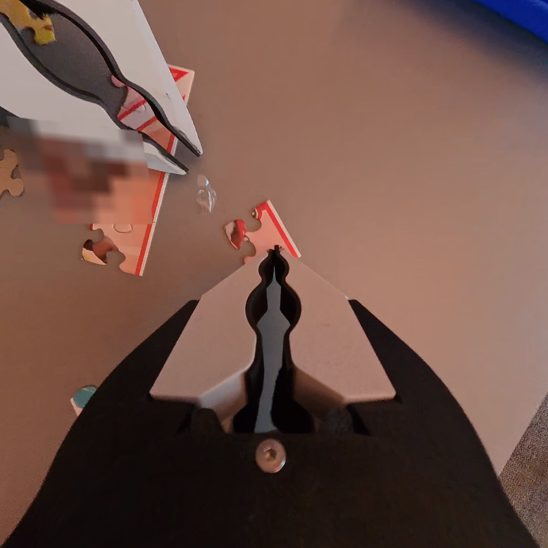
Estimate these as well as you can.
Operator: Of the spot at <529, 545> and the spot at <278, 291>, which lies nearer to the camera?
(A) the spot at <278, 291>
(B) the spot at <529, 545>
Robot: B
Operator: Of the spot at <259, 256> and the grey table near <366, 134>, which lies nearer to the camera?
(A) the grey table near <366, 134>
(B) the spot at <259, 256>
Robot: B
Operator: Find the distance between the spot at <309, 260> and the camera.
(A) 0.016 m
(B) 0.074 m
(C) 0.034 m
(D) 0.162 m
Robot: D
